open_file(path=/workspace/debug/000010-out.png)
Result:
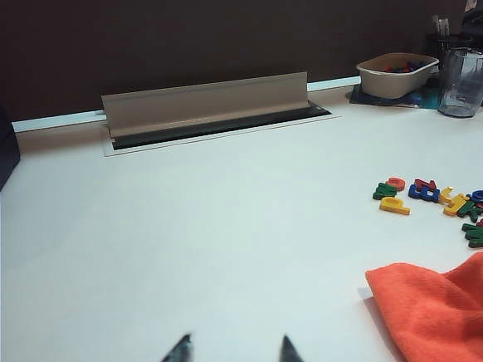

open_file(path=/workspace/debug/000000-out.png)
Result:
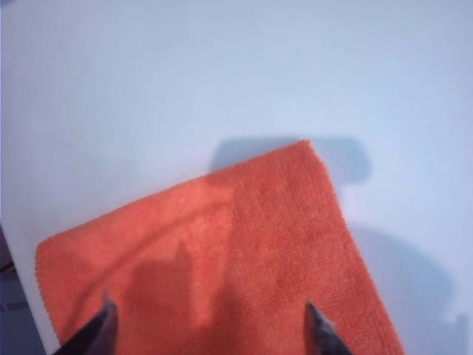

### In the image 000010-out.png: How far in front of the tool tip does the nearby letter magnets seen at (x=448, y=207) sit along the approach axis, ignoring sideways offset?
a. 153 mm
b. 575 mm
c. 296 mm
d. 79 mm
c

